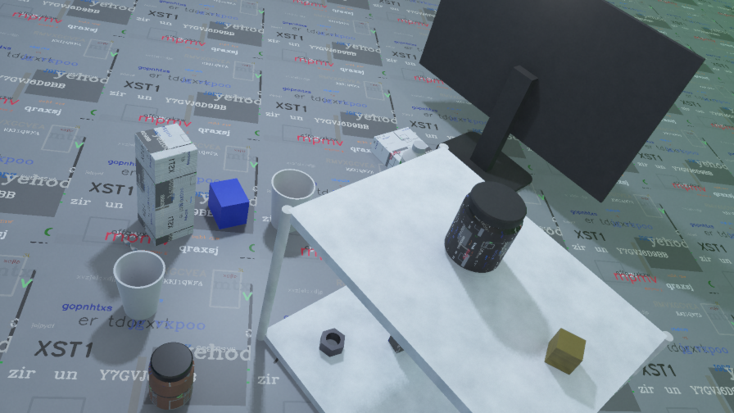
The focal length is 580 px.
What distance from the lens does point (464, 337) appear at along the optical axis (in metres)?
0.69

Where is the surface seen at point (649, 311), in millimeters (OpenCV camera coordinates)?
(605, 226, 1251)

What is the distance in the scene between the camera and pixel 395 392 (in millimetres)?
946

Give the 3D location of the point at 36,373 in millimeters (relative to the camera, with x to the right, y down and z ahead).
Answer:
(-481, 243, 848)

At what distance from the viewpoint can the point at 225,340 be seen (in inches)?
37.76

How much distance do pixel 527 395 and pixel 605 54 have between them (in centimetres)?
77.5

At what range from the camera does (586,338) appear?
0.74 meters

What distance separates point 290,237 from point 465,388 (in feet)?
1.93

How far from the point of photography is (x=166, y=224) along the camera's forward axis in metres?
1.04

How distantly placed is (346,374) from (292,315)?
0.454 ft

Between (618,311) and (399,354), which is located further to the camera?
(399,354)

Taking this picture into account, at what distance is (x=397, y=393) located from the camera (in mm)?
947

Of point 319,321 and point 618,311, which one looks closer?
point 618,311

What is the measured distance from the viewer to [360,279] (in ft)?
2.36

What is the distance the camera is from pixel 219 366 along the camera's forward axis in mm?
924

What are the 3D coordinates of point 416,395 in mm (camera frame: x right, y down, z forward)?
(81, 309, 953)

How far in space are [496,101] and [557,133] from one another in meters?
0.17

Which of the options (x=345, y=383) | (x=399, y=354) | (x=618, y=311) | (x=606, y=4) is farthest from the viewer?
(x=606, y=4)

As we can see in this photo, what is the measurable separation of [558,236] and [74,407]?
103.3cm

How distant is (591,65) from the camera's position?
1.19 meters

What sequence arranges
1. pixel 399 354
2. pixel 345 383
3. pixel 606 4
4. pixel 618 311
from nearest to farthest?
pixel 618 311 → pixel 345 383 → pixel 399 354 → pixel 606 4

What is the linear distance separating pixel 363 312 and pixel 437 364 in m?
0.40

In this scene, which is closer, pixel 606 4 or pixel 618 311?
pixel 618 311
